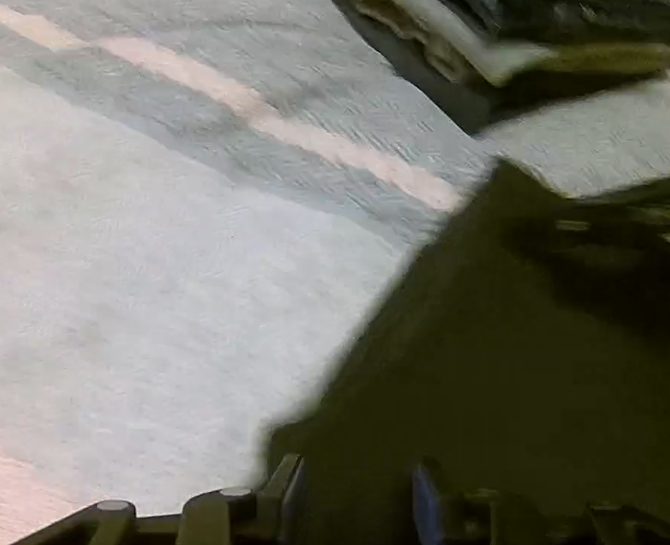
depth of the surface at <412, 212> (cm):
34.3
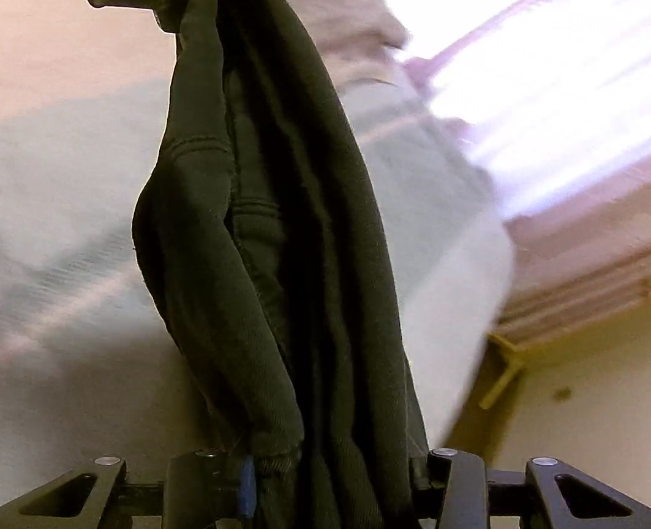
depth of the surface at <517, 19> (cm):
143.3
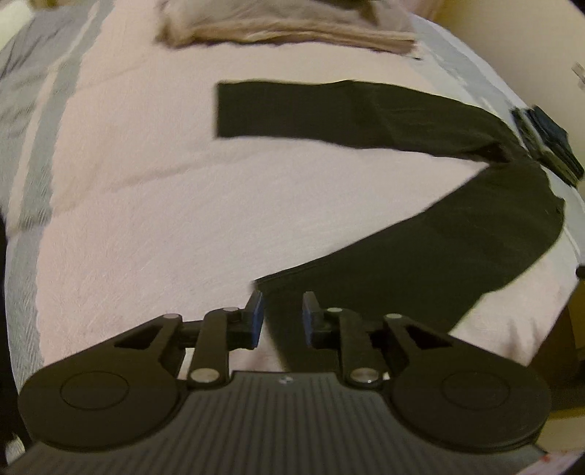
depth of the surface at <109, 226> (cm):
29.0
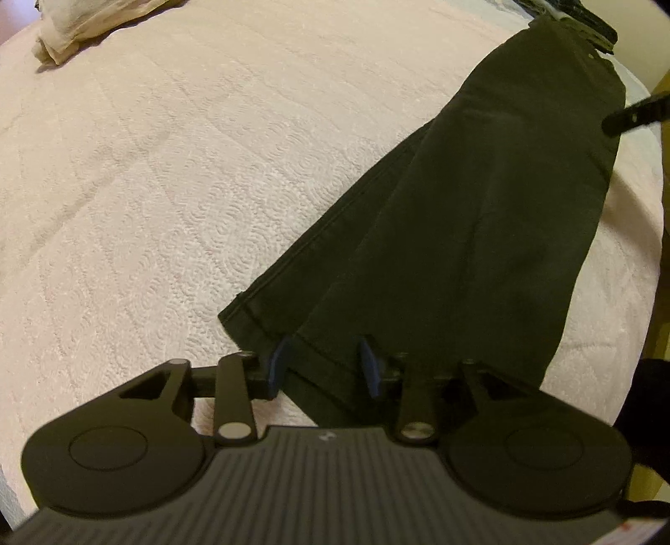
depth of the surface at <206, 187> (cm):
19.4
